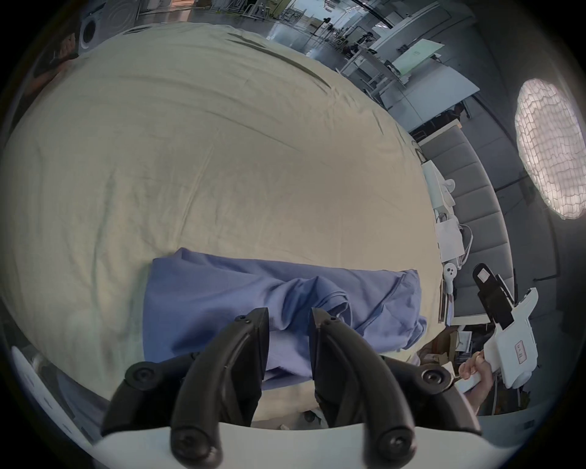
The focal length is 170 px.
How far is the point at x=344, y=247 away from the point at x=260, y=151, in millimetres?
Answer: around 188 mm
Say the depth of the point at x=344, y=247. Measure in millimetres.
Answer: around 257 mm
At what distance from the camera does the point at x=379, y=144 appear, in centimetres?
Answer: around 47.2 cm
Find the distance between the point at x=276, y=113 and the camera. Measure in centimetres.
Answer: around 26.8 cm
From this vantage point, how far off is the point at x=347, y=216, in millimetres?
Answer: around 278 mm
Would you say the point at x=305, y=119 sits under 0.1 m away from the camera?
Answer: no
